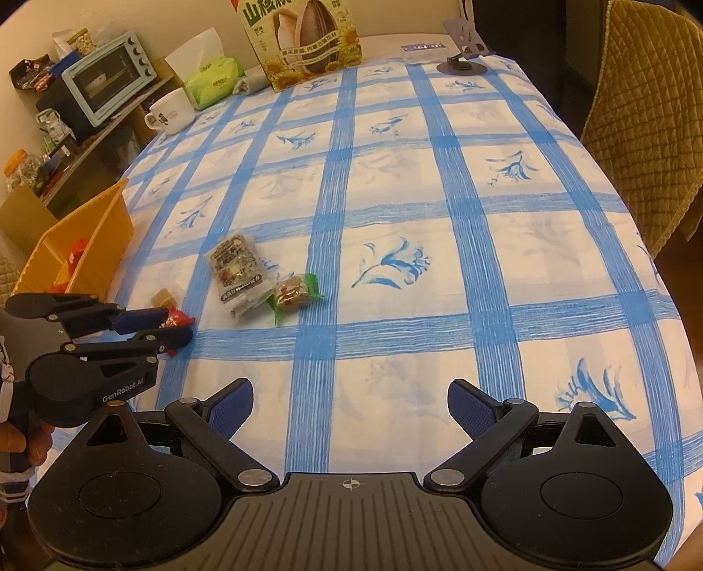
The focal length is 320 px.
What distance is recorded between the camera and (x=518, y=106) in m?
0.333

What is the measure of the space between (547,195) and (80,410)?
0.372 metres

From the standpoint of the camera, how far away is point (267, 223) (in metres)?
0.303

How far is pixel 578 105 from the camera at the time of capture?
2.326ft

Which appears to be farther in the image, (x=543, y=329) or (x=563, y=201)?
(x=563, y=201)

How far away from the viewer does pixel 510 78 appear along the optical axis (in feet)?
1.260

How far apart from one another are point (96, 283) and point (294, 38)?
1.691 feet

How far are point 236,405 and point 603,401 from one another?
20.3 centimetres

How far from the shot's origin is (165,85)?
3.459 feet

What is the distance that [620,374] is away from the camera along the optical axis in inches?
6.12

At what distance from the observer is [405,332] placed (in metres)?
0.211

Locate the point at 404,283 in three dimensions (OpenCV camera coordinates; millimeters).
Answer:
(38, -15, 231)

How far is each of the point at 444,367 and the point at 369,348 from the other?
49mm

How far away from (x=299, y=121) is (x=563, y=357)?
0.436 m

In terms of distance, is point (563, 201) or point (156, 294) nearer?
point (563, 201)

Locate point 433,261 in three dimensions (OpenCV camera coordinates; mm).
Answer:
(61, -31, 235)

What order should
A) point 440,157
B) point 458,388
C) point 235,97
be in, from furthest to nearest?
point 235,97 > point 440,157 > point 458,388

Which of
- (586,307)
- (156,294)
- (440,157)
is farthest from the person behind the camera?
(440,157)

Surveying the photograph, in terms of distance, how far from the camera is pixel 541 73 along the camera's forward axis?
2.261 feet

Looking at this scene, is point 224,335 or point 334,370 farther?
point 224,335

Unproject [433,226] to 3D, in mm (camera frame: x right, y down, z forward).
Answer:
(66, -62, 253)

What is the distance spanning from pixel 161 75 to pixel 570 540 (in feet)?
5.652

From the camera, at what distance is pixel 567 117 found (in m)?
0.767
